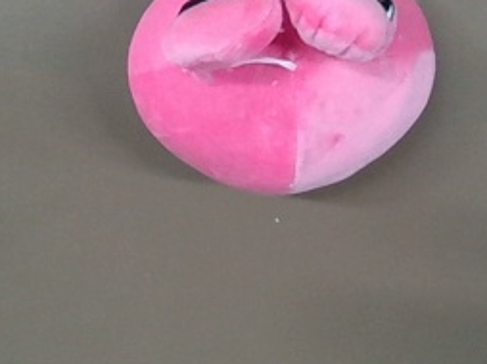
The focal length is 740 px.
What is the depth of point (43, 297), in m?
0.56
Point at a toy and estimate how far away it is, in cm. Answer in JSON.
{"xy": [284, 56], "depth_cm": 39.2}
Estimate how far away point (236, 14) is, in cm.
36.5
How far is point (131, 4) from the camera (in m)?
0.53
